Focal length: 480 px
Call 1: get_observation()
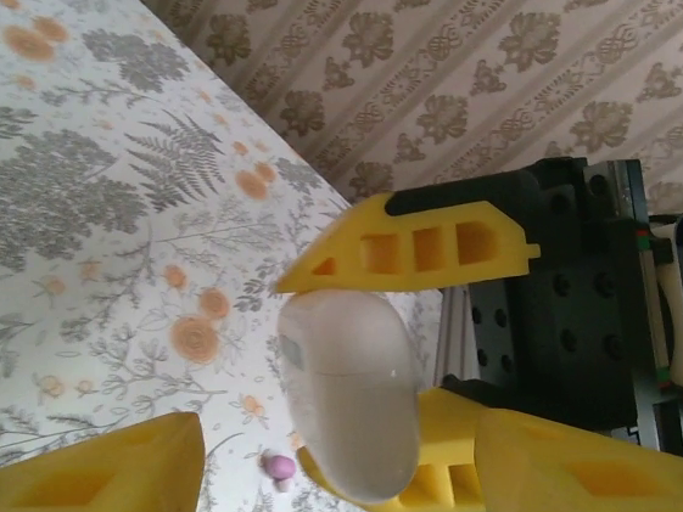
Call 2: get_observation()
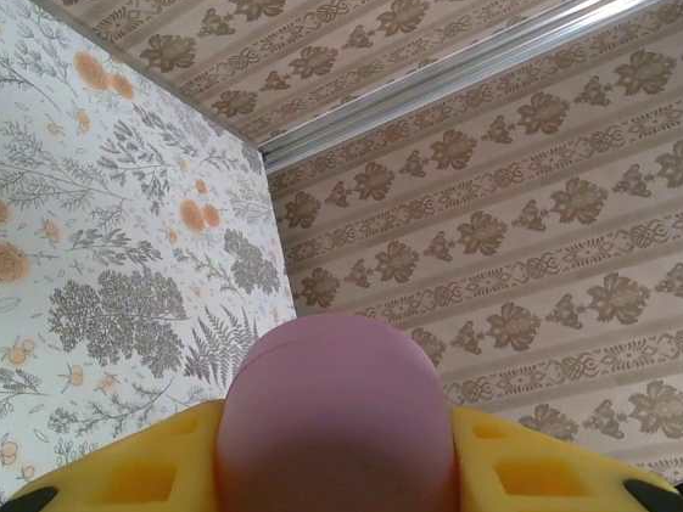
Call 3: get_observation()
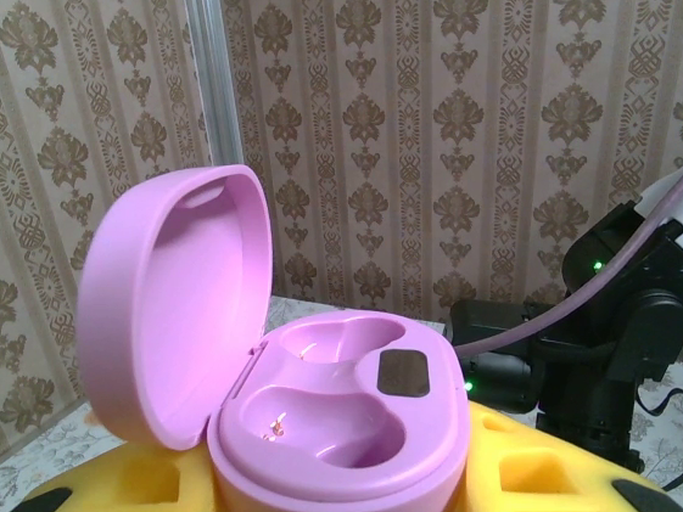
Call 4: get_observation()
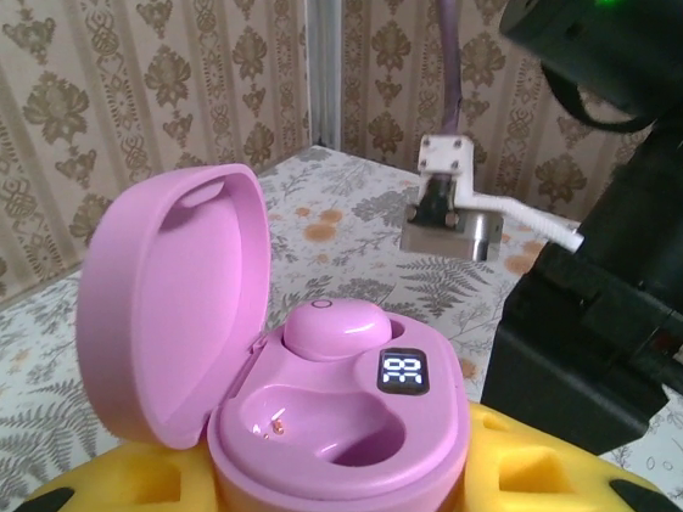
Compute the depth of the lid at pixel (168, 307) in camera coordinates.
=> About 7.6cm.
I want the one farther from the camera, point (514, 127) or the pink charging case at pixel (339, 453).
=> Point (514, 127).
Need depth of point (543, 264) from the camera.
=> About 16.6cm.
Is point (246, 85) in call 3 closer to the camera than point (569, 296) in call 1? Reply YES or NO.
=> NO.
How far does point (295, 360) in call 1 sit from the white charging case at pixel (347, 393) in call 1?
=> About 1.6cm.
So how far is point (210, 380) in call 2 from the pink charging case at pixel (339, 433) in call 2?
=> About 46.1cm.
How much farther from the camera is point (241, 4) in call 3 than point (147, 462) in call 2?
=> 66.0cm.
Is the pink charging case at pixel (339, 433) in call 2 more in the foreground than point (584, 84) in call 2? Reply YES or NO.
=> YES.
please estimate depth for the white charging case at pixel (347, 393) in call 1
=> About 8.9cm.
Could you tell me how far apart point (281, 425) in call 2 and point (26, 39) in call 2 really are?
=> About 49.1cm.
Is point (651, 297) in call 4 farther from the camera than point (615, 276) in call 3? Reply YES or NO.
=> NO.
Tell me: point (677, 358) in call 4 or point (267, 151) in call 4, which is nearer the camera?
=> Point (677, 358) in call 4.
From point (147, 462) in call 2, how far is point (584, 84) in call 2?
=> About 77.2cm.
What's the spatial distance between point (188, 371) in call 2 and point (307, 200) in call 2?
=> About 43.0cm.
